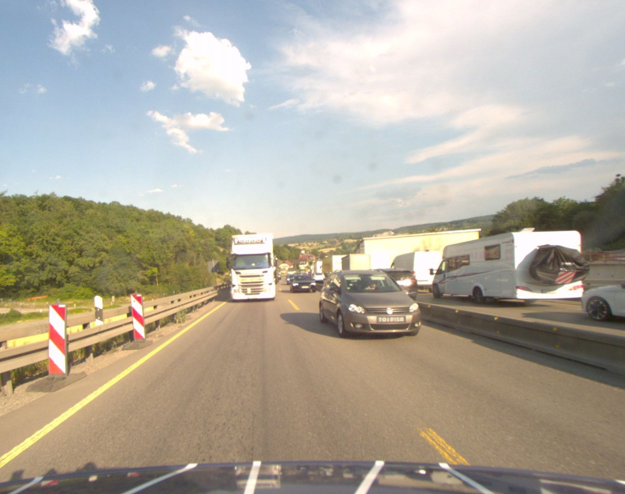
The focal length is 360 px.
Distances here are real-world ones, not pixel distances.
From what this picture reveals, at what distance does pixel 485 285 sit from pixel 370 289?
6.97m

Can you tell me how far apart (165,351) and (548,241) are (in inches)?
526

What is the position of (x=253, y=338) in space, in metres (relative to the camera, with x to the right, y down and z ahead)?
(-1.60, 2.39, 9.22)

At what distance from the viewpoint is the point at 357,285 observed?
432 inches

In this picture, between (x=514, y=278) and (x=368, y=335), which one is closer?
(x=368, y=335)

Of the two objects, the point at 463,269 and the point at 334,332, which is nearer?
the point at 334,332

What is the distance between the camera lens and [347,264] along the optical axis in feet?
140

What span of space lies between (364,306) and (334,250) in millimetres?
42409

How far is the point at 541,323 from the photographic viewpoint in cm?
1126

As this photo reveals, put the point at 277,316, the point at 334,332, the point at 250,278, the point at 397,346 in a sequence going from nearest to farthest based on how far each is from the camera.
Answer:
the point at 397,346, the point at 334,332, the point at 277,316, the point at 250,278

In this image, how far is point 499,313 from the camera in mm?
13646

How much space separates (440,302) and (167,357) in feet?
46.8

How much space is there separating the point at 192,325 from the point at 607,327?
38.1 feet

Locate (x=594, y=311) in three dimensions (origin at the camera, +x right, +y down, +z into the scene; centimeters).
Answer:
(727, 176, 1073)

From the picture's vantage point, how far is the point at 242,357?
277 inches

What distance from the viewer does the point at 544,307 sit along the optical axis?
50.7 ft

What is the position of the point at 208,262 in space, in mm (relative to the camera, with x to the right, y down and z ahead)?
(-7771, 1143, 25976)

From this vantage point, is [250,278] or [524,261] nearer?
[524,261]

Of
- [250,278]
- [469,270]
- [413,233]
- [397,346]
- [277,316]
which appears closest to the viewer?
[397,346]

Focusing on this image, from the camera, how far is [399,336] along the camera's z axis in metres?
9.37

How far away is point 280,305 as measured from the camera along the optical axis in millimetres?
18154

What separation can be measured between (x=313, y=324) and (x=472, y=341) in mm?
4595

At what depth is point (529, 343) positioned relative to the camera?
7175 millimetres
